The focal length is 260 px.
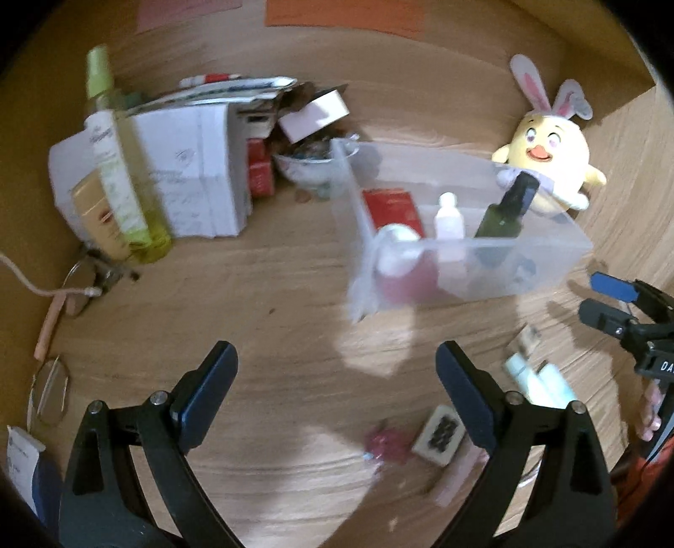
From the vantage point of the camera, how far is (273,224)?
263mm

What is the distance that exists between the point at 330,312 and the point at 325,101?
22.2 centimetres

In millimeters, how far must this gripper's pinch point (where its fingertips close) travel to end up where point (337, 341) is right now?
50

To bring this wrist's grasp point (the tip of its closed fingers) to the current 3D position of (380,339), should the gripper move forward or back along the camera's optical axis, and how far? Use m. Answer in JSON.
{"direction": "forward", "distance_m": 0.051}

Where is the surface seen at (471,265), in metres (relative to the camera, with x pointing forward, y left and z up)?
(0.162, -0.093, 0.005)

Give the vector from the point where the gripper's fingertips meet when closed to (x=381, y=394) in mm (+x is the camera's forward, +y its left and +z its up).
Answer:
(23, -29, -44)

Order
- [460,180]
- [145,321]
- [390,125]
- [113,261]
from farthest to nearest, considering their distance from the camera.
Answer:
[390,125] > [460,180] > [113,261] > [145,321]

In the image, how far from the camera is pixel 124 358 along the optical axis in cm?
14.7

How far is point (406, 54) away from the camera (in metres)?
0.25

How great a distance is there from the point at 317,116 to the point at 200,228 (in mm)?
172

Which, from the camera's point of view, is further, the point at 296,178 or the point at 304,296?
the point at 296,178

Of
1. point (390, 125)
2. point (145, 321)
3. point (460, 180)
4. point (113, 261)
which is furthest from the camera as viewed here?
point (390, 125)

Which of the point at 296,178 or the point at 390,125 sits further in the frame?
the point at 390,125

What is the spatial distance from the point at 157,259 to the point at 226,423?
179 millimetres

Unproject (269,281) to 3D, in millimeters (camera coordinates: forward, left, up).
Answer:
(211, 56, -8)

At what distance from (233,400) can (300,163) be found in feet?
0.76

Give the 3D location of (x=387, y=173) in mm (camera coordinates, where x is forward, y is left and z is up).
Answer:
(268, -56, 110)

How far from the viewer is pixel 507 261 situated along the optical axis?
0.547 feet

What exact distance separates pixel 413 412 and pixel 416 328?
0.217 feet

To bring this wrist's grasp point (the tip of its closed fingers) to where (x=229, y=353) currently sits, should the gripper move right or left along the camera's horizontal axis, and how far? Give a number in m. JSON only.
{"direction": "left", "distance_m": 0.046}

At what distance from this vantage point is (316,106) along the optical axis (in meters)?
0.24

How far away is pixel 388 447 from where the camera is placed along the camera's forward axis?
0.13m

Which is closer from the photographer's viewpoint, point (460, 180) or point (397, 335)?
point (397, 335)

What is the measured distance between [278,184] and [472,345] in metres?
0.29

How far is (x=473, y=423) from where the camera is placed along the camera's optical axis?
0.07m

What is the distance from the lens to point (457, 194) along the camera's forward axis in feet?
0.98

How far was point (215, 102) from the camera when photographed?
158 mm
